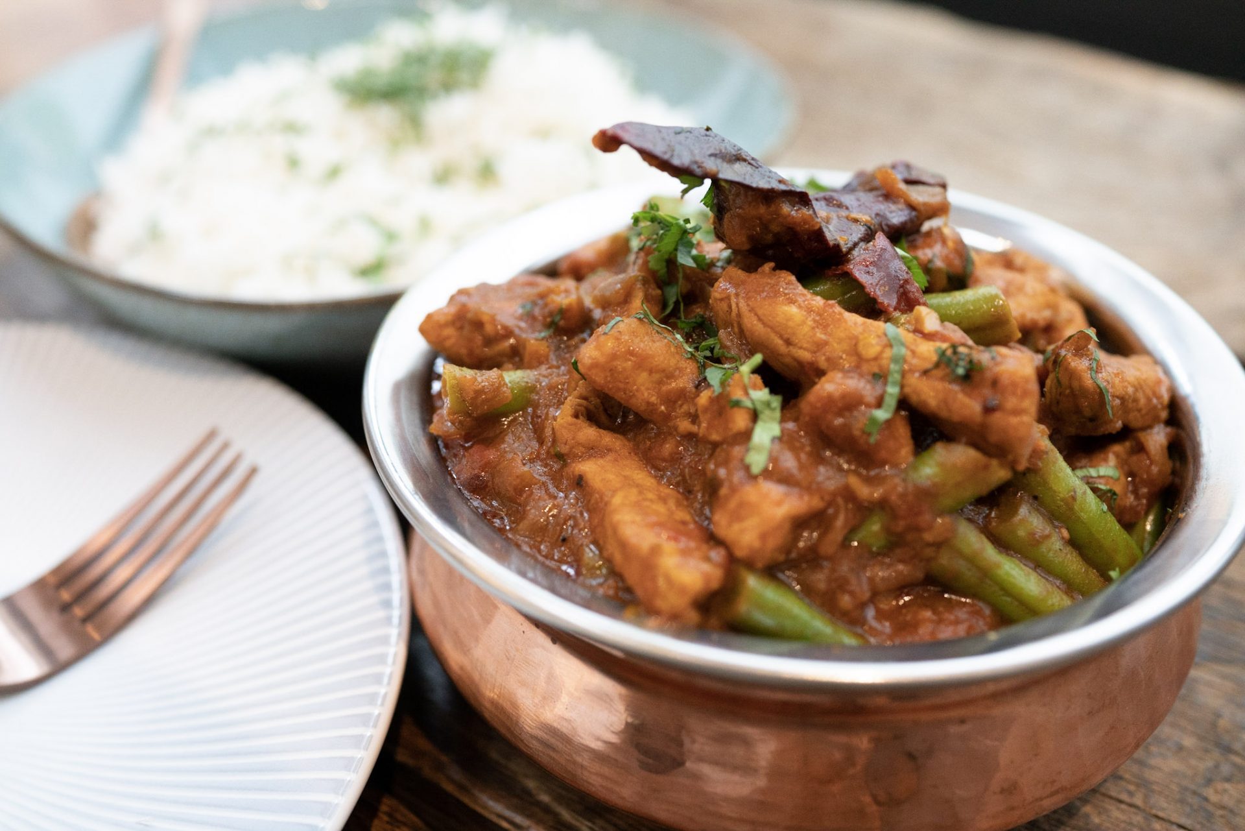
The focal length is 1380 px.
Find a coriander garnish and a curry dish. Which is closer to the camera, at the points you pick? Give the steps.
Coriander garnish: at (417, 78), depth ~ 42.2 cm
Curry dish: at (801, 409), depth ~ 19.4 cm
Depths: 19.4 < 42.2
Closer to the camera: curry dish
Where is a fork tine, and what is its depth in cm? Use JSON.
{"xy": [131, 537], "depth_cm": 25.9}
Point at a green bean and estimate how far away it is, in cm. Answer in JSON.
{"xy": [948, 304], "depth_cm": 21.4}
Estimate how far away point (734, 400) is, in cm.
19.2
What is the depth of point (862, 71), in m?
0.47
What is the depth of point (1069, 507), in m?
0.20
